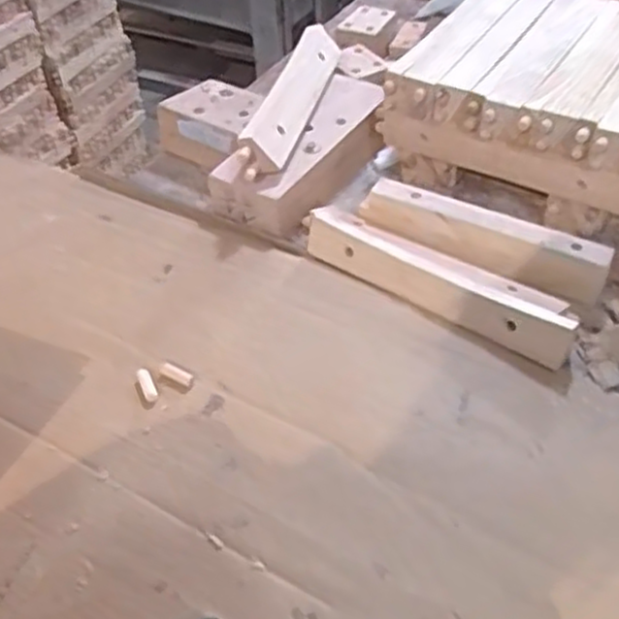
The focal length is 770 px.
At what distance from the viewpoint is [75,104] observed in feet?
5.764

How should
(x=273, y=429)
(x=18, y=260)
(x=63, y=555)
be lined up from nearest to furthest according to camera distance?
(x=63, y=555)
(x=273, y=429)
(x=18, y=260)

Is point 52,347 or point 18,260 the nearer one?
point 52,347

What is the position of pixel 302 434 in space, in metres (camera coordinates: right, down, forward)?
(-0.006, 0.096, 0.600)

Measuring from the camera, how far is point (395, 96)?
2.528ft

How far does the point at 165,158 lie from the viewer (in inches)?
33.41

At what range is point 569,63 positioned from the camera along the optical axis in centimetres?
76.9

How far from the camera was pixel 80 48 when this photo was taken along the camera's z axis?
1.725 m

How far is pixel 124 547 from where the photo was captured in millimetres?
538

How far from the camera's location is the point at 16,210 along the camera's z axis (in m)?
0.797

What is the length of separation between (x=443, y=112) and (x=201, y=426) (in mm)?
386

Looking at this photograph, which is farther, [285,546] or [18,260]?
[18,260]

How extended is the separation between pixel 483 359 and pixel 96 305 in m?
0.345

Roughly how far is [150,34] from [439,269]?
6.388ft

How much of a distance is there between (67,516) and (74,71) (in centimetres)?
140.9

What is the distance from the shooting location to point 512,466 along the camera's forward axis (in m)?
0.579

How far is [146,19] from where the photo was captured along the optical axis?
230.1 cm

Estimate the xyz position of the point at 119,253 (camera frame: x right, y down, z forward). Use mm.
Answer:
(-186, -55, 746)

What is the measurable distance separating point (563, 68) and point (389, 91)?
170 mm

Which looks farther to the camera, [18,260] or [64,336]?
[18,260]

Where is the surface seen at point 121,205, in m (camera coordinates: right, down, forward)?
(-0.197, -0.109, 0.799)

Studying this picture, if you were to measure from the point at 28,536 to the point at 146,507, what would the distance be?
8.4cm

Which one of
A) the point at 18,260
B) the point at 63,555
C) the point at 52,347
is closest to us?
the point at 63,555
